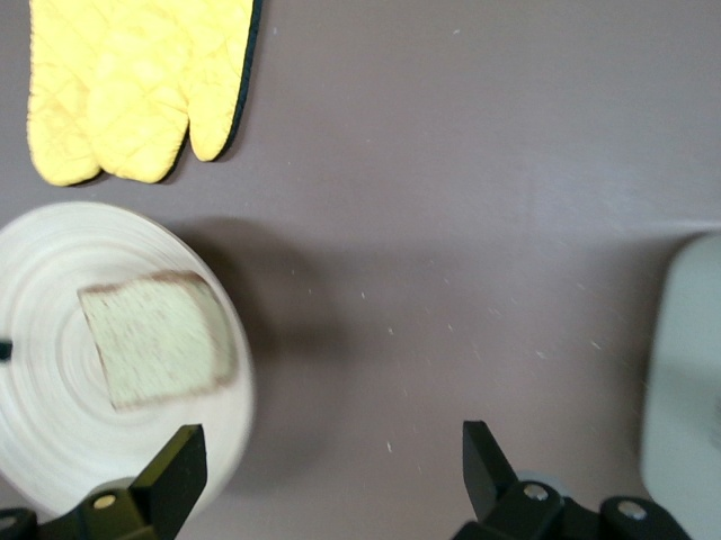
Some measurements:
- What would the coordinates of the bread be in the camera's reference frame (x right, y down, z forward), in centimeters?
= -16.8, 5.5, 35.6
